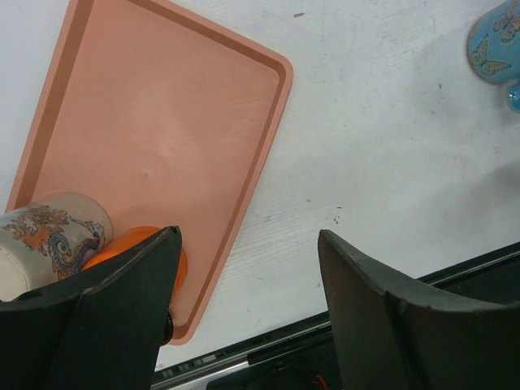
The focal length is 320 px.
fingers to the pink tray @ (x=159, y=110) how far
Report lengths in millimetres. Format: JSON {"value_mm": 242}
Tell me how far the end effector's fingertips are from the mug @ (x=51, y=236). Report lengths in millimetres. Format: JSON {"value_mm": 189}
